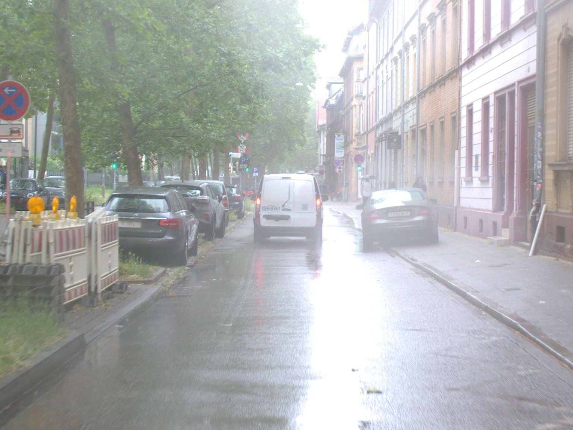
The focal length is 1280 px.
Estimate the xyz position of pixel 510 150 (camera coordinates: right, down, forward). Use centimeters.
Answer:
(528, -152, 3013)

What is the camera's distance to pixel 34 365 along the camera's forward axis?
32.4 ft

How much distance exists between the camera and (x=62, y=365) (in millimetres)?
10736

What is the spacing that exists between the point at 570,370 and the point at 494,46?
22.2m

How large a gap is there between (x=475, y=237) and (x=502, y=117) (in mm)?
2969

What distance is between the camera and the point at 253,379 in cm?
1015

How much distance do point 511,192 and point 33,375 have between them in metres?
21.9

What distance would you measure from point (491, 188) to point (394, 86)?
35096 millimetres

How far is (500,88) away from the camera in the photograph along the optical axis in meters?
31.4

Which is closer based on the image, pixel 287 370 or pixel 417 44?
pixel 287 370

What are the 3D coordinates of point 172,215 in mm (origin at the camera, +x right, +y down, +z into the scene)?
(-2094, 11, 23459)

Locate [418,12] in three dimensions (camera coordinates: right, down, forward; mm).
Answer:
(5537, -8449, 53695)

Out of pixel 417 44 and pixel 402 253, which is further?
pixel 417 44

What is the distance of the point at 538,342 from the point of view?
1232 cm

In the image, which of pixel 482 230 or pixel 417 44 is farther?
pixel 417 44

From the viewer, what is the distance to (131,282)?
18706mm

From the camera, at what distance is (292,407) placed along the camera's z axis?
882 centimetres

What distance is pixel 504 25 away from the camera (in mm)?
30870

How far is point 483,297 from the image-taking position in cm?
1651

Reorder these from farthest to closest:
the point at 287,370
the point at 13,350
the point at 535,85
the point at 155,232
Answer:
the point at 535,85 → the point at 155,232 → the point at 287,370 → the point at 13,350

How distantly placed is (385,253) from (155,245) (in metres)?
6.26

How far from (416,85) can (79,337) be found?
42.7m

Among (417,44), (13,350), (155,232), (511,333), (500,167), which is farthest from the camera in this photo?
(417,44)
